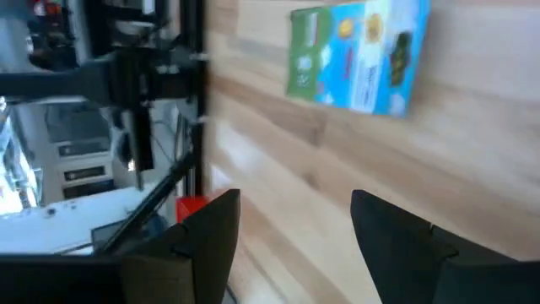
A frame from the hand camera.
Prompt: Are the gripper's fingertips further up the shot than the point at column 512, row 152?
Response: no

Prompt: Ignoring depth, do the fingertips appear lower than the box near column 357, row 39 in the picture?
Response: yes

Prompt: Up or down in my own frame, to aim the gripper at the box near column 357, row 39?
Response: up

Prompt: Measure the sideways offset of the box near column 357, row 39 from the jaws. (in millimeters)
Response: right by 48 mm

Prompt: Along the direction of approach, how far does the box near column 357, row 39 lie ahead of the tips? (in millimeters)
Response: 103 mm

